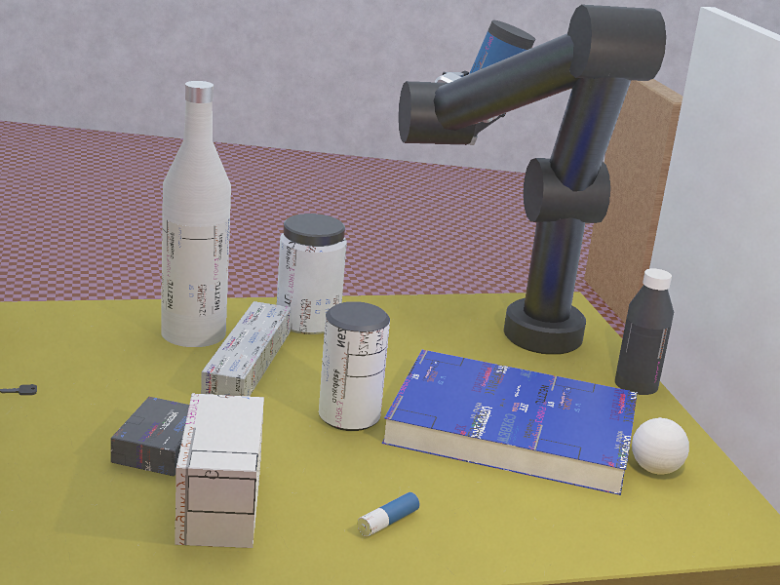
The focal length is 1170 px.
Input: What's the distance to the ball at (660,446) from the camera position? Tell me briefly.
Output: Around 1.17 meters.
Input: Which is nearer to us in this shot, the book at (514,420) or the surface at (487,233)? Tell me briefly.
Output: The book at (514,420), it seems.
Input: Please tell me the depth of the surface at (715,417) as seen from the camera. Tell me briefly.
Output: Close to 1.47 meters.
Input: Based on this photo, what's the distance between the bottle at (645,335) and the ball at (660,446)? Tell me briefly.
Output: 0.19 meters
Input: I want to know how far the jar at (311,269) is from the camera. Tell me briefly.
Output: Somewhere near 1.38 meters.
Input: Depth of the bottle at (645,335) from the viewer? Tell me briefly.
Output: About 1.32 meters from the camera.
